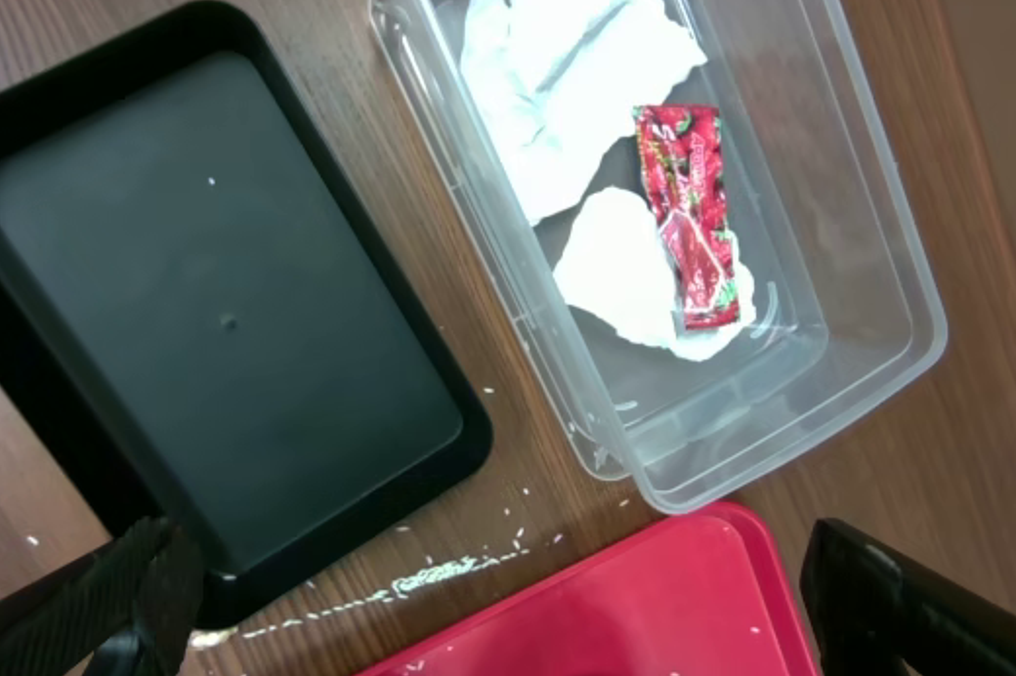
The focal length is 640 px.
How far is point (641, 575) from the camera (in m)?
0.408
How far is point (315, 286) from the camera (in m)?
0.352
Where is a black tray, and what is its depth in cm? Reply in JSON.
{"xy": [124, 219], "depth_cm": 32.9}
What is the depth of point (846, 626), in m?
0.084
